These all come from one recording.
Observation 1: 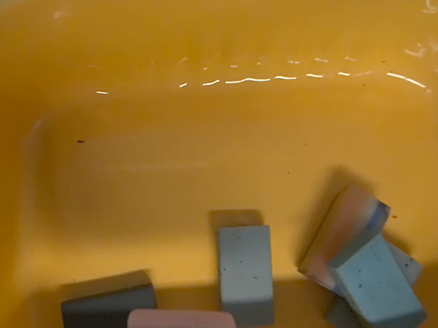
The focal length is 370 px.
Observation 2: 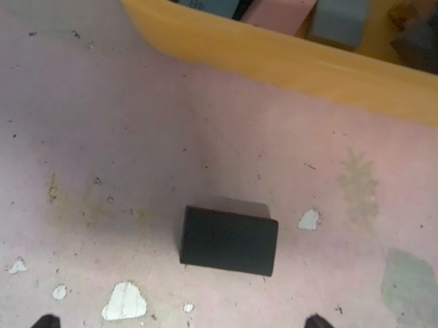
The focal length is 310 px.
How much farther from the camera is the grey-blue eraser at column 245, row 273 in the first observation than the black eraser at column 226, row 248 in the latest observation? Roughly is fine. 1 in.
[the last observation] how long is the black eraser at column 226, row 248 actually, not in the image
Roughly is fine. 2 in.
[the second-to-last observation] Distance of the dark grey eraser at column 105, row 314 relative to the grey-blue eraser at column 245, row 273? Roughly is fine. 3 in.
